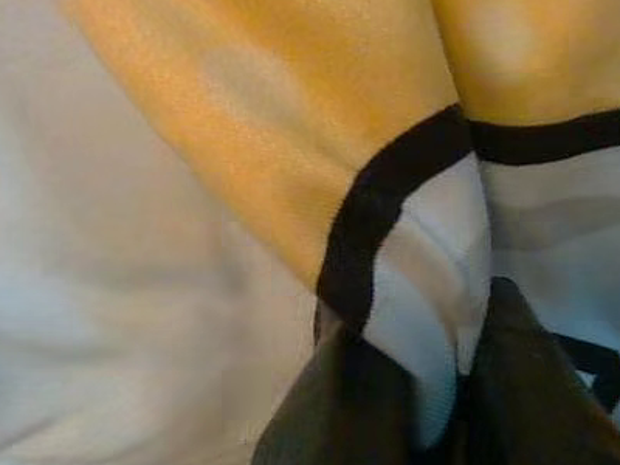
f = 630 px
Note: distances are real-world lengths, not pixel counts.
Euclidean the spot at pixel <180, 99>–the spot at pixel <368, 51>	2.1 cm
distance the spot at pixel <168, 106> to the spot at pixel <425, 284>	3.4 cm
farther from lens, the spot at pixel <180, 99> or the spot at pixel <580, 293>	The spot at pixel <580, 293>
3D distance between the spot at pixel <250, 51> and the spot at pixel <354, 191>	1.9 cm
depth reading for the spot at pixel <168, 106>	7.2 cm
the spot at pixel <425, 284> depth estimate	6.4 cm
